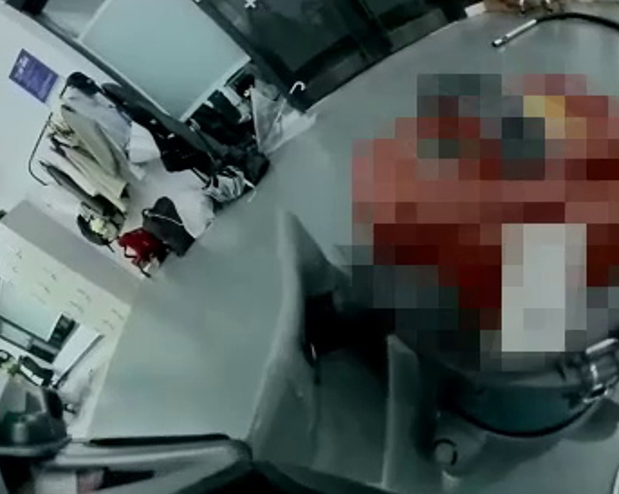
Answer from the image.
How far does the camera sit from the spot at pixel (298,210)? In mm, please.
1288

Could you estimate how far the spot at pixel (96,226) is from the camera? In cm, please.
196.0

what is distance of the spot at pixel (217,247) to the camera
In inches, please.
64.3

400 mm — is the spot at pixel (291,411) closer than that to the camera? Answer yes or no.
yes

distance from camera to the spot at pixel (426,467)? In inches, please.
14.2

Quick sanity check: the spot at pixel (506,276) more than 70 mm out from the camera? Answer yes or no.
yes

